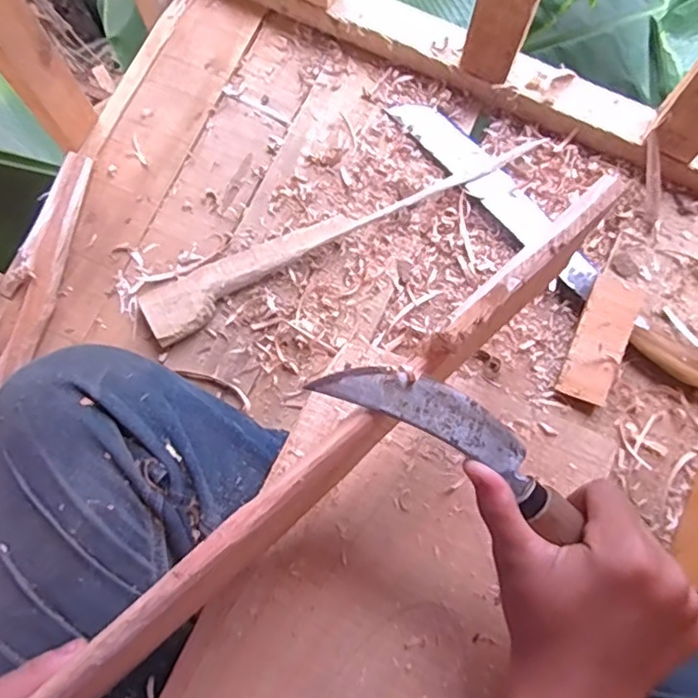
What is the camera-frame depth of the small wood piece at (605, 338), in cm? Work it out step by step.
Edge pixels: (621, 278), (575, 399)
Actual size parallel to the image plane ≈ 12.4 cm
Apparent size = √((621 − 575)² + (399 − 278)²) = 129 px
Focal length ≈ 620 px
Distance = focal length × actual size / apparent size = 620 × 12.4 / 129 = 59.6 cm
